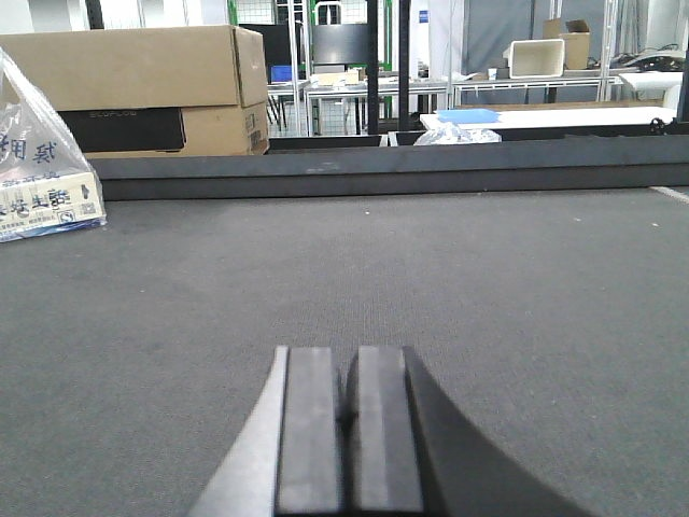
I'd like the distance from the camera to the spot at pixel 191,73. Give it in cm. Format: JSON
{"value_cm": 89.1}
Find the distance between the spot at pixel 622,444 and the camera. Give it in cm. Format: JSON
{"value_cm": 32.6}
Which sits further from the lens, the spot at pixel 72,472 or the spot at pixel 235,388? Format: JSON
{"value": "spot at pixel 235,388"}
